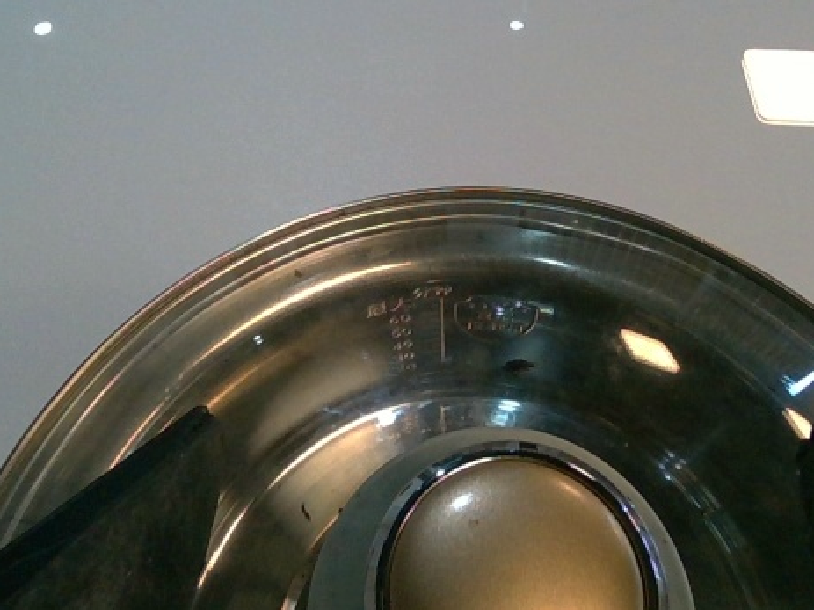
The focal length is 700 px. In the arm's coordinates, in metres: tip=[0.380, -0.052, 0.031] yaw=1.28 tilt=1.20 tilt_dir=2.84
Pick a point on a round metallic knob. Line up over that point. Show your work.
Round metallic knob: at (516, 589)
Spot straight below the gripper: (495, 472)
Gap right in the image ≈ 0.002 m
Gap up in the image ≈ -0.017 m
Image right, in the arm's axes = (cos(yaw), sin(yaw)) = (cos(1.28), sin(1.28)) = (0.287, 0.958)
Image up, in the arm's axes = (-sin(yaw), cos(yaw)) = (-0.958, 0.287)
Move = gap right * image right + gap up * image up = 0.002 * (0.287, 0.958) + (-0.017) * (-0.958, 0.287) = (0.017, -0.003) m
New position = tip + move = (0.380, -0.052) + (0.017, -0.003) = (0.397, -0.055) m
Length of the move = sqrt(0.017^2 + (-0.003)^2) = 0.017 m
Lined up to begin with (within 0.02 m)? 0.017 < 0.02, so yes
